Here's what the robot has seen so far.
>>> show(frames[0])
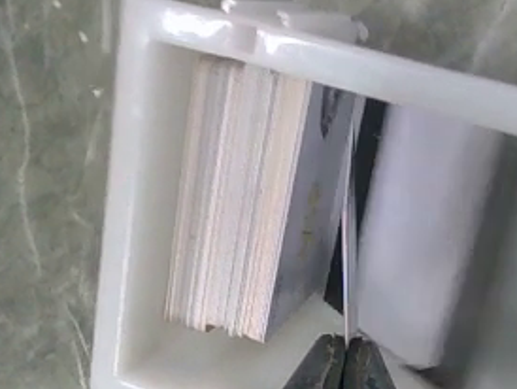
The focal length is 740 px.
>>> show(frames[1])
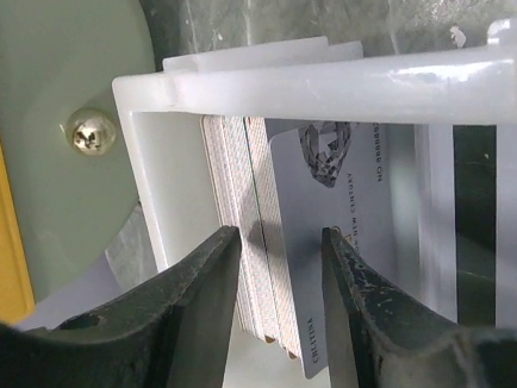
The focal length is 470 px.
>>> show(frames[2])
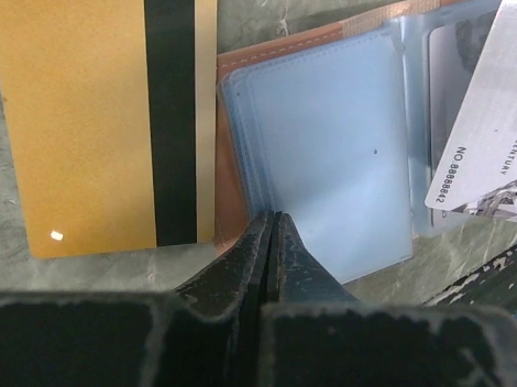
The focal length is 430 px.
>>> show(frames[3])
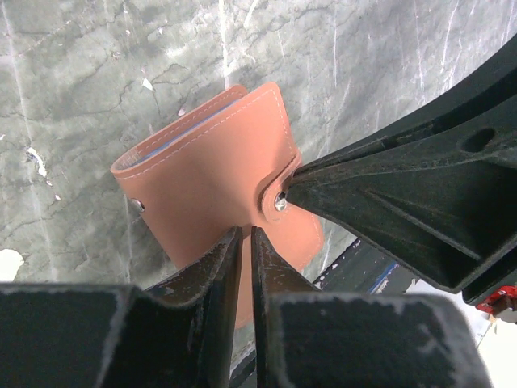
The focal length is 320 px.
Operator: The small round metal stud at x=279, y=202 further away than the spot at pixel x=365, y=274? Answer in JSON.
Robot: {"estimate": false}
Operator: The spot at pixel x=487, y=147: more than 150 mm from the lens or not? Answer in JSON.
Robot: {"estimate": false}
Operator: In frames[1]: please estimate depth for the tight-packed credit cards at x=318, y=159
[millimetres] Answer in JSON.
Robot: {"estimate_mm": 134}
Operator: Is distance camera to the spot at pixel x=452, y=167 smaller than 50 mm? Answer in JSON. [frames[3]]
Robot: {"estimate": false}
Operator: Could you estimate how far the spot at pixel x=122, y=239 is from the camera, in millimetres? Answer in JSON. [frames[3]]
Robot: {"estimate_mm": 134}
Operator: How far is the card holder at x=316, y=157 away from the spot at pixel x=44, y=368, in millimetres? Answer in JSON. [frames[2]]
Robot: {"estimate_mm": 116}
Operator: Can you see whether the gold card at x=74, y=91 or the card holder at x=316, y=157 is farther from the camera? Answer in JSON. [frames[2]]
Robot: {"estimate": "card holder"}
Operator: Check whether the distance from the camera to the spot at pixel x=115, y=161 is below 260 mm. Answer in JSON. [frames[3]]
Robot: {"estimate": true}
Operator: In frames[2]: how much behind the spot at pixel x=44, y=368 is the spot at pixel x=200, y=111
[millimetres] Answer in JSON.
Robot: {"estimate_mm": 94}
